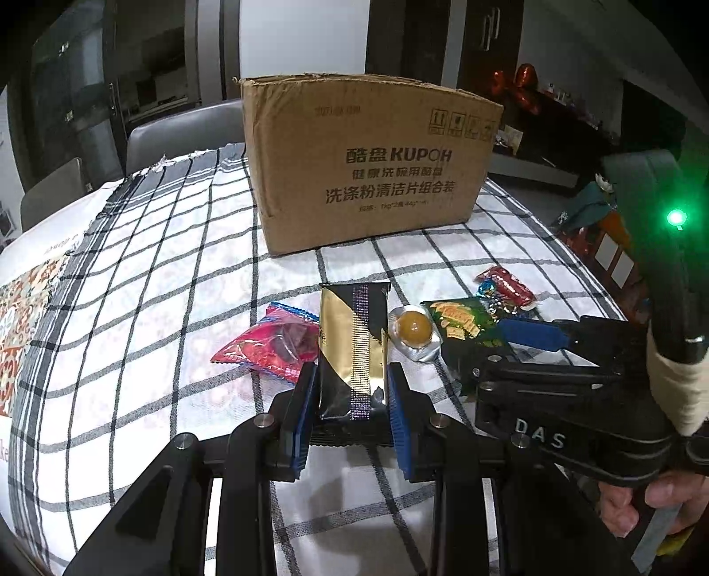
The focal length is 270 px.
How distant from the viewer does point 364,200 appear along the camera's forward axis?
8.86 inches

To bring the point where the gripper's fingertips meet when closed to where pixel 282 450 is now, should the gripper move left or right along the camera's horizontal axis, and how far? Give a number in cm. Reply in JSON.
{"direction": "left", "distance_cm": 2.0}

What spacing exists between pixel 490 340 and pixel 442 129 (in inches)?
6.92

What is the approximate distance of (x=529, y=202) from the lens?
206.8cm

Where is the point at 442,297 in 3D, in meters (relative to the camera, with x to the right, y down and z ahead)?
(0.076, -0.004, 0.217)

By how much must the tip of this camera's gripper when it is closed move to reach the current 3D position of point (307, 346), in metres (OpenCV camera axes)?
(-0.026, -0.008, 0.031)

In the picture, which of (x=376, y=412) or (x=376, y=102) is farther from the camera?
(x=376, y=102)

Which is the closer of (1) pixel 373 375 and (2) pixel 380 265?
(1) pixel 373 375

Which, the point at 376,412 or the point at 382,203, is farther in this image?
the point at 382,203

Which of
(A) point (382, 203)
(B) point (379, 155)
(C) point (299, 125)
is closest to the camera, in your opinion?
(C) point (299, 125)

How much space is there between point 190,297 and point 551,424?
24.8 centimetres

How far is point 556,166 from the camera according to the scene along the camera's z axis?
2.136m

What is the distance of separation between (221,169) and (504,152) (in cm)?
245.1

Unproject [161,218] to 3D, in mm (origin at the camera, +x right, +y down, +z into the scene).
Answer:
(-256, -113, 291)

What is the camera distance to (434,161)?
21.6 cm

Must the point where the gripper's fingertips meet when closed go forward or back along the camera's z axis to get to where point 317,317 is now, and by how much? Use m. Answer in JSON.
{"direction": "forward", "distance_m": 0.060}

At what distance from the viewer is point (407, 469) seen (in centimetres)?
6.4

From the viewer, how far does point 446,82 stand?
1.816m

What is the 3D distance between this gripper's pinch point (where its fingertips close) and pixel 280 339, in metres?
0.044

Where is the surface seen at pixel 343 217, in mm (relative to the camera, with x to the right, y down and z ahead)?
(-7, -73, 231)

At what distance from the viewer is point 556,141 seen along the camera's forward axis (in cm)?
200.8

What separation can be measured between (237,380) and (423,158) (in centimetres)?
22.8

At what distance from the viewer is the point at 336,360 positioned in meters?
0.122

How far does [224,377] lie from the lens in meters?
0.160

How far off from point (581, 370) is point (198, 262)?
292mm

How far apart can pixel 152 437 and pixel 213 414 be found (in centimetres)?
5.0

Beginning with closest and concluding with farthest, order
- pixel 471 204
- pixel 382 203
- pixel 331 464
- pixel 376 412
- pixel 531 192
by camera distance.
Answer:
1. pixel 376 412
2. pixel 331 464
3. pixel 382 203
4. pixel 471 204
5. pixel 531 192
